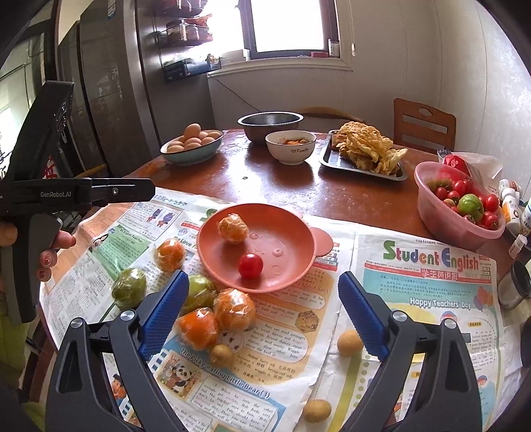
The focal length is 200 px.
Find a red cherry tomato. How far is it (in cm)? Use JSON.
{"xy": [249, 264], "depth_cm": 22.0}
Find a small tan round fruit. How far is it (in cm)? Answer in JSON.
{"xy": [349, 342], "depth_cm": 14.6}
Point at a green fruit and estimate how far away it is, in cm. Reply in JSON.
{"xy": [128, 290], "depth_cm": 18.8}
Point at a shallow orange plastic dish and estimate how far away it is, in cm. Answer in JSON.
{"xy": [288, 246], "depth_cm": 26.1}
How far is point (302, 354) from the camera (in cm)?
16.0
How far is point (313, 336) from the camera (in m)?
0.17
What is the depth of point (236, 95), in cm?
114.5
